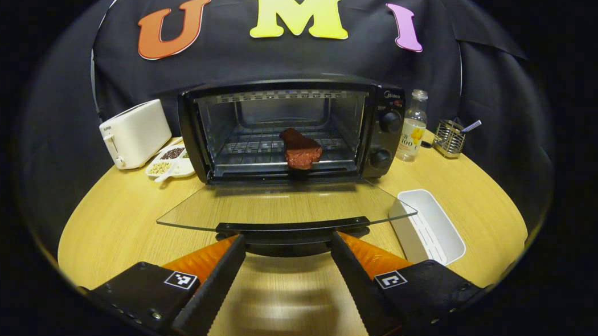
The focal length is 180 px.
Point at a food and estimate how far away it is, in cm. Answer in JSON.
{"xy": [301, 149], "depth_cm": 29.9}
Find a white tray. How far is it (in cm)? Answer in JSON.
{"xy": [429, 226], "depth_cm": 19.9}
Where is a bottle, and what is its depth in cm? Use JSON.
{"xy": [412, 132], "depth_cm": 33.6}
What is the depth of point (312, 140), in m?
0.326
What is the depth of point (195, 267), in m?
0.082
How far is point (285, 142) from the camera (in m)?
0.335
